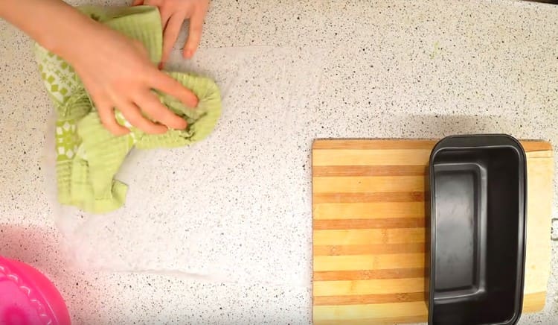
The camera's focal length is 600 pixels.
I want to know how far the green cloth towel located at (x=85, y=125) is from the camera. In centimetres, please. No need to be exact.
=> About 76 cm.
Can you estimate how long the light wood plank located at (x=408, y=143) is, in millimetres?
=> About 330 mm.
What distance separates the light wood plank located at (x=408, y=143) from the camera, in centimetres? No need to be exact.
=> About 83 cm.
